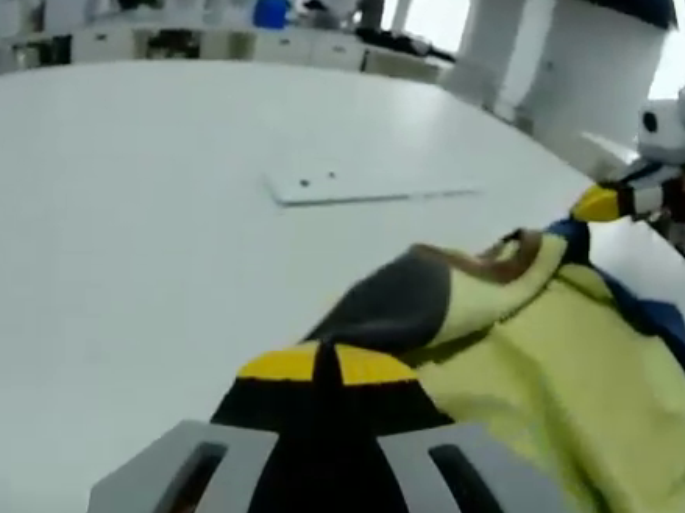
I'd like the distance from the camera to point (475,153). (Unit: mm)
About 490 mm.
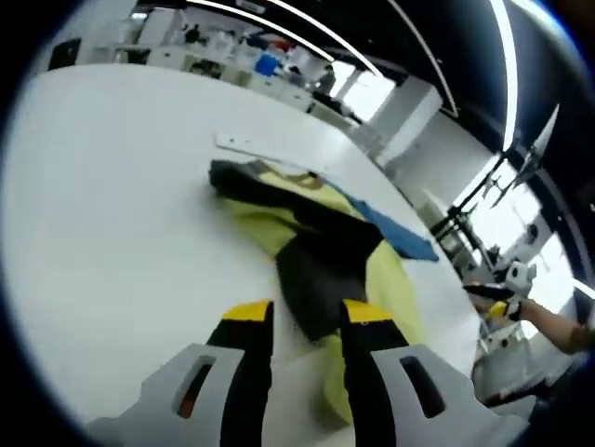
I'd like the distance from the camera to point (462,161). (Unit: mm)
About 3080 mm.
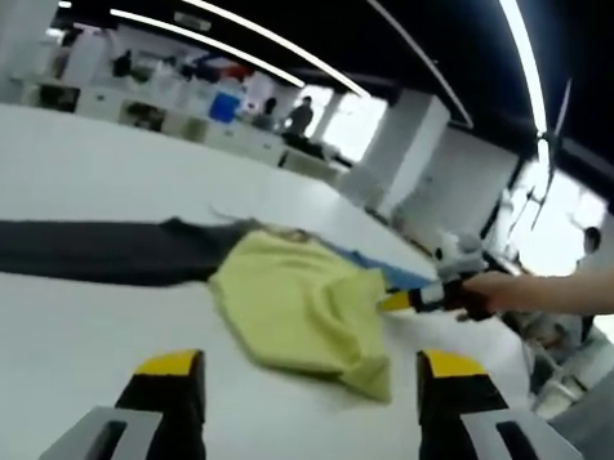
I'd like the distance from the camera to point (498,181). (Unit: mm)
About 3651 mm.
